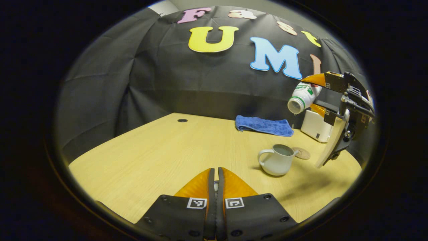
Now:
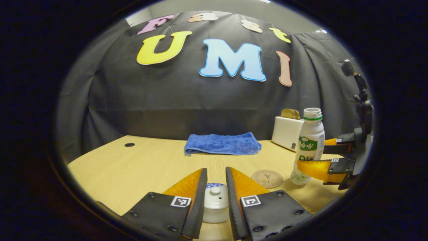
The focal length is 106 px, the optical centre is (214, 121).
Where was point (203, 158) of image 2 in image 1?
[253, 134]
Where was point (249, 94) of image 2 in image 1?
[288, 88]
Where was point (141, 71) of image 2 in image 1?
[196, 57]
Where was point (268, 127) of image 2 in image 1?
[299, 117]
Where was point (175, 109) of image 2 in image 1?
[228, 93]
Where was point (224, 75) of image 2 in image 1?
[270, 70]
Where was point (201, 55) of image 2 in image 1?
[249, 50]
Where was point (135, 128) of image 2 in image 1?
[185, 107]
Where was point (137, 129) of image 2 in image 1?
[186, 107]
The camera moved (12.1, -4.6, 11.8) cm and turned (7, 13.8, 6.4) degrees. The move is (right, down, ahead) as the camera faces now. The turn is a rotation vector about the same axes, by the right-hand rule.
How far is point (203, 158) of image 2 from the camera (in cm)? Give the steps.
Match in image 1: (253, 134)
Lens distortion: too large to triangulate
Depth ~ 39.1 cm
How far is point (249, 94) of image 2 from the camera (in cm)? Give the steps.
Match in image 1: (288, 88)
Lens distortion: too large to triangulate
Depth ~ 56.2 cm
